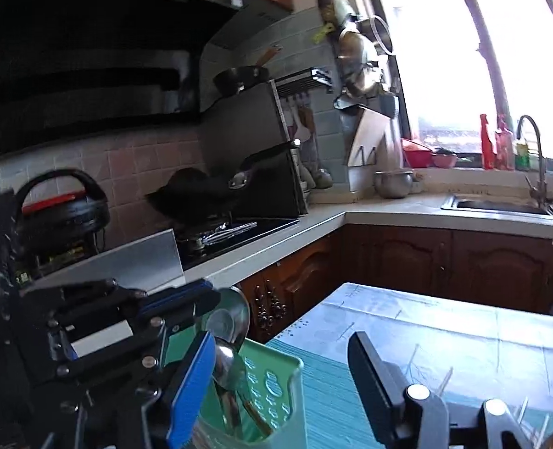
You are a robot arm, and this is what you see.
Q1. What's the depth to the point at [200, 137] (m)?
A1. Approx. 1.137m

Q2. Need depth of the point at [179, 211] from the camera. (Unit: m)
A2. Approx. 0.773m

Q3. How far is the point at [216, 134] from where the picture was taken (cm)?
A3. Approx. 105.6cm

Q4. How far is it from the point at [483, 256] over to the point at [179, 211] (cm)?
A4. Approx. 88.5cm

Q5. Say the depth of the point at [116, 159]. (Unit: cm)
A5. Approx. 86.4cm

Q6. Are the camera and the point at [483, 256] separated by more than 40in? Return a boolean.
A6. False

